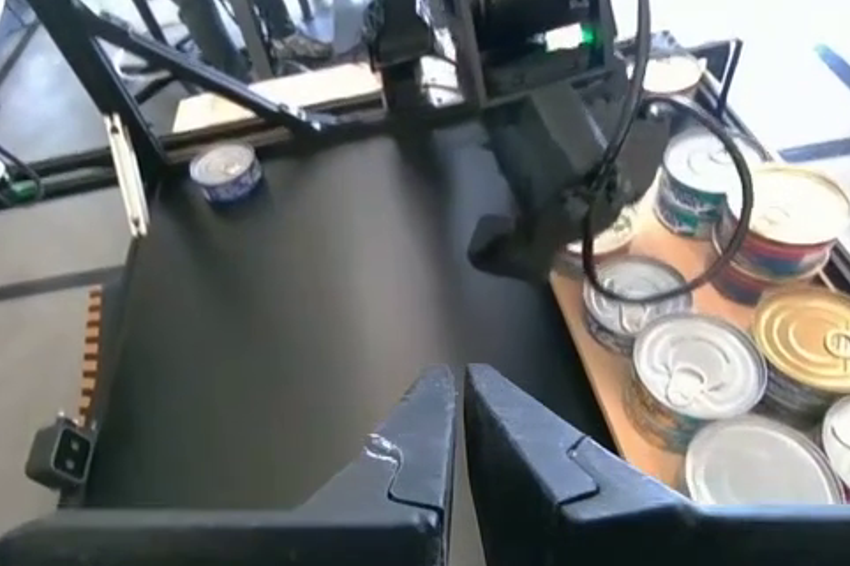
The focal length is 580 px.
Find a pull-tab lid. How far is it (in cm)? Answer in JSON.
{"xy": [695, 358], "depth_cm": 39.6}
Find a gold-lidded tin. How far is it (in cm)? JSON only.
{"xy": [822, 335], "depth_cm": 39.1}
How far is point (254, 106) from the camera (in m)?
0.736
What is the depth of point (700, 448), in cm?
35.6
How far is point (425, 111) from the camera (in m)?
0.778
